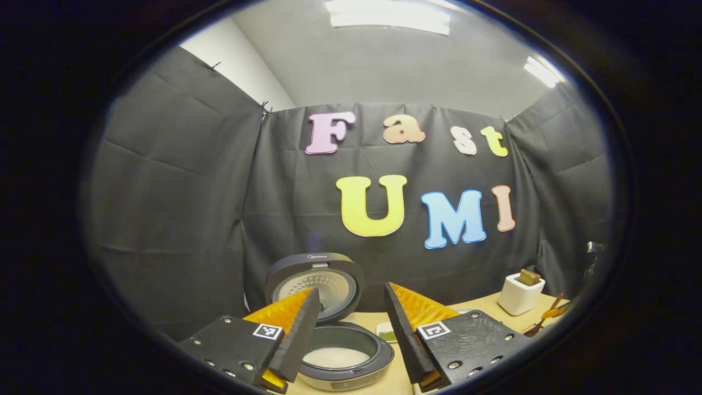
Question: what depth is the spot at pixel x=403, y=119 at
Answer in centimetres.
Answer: Approximately 95.8 centimetres.

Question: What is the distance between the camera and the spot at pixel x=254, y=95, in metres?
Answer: The spot at pixel x=254, y=95 sits about 1.319 metres away.

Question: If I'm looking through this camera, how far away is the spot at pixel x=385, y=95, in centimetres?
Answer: Roughly 210.2 centimetres.

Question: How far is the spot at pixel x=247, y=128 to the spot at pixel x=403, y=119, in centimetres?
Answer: 100.0 centimetres or so.

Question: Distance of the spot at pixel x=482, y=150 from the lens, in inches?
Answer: It's about 34.1 inches away.

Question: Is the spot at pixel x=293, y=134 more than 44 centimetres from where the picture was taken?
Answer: yes

